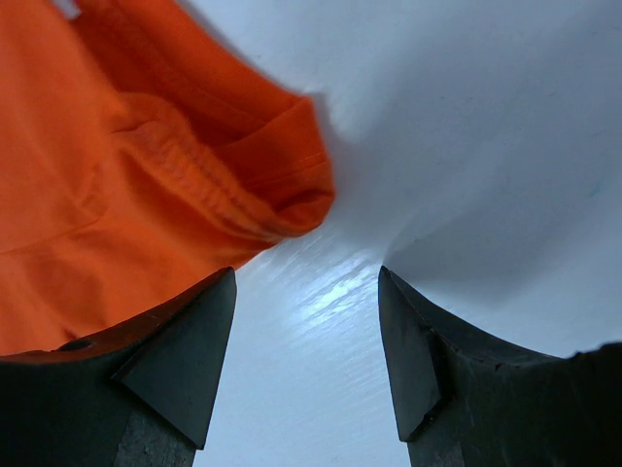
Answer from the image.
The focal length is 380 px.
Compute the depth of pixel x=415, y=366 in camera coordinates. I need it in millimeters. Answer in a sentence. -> Its depth is about 89 millimetres.
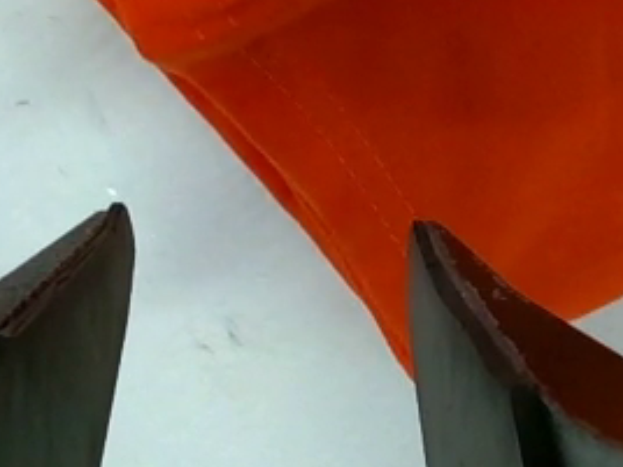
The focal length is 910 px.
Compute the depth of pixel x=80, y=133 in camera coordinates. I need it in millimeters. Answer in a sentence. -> Its depth is about 186 millimetres.
